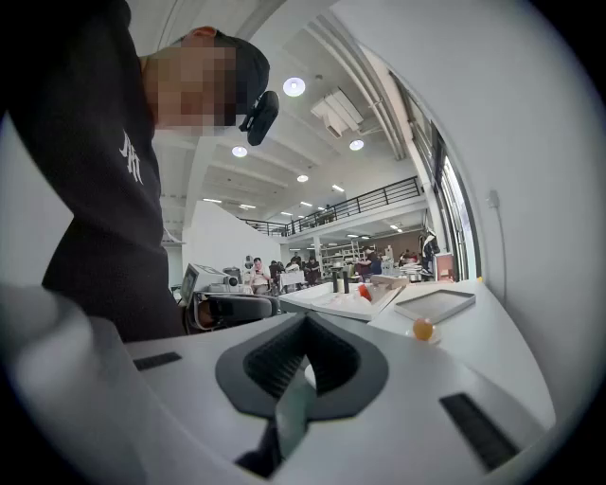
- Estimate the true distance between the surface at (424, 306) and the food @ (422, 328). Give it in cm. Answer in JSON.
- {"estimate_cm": 31}
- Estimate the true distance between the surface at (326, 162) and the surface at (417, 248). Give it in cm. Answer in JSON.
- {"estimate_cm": 566}
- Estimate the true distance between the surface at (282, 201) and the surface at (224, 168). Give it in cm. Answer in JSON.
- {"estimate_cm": 327}
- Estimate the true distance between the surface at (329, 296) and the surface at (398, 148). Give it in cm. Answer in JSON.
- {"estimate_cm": 574}
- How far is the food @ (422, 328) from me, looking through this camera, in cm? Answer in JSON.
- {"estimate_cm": 34}
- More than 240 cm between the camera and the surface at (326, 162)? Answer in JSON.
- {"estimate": true}
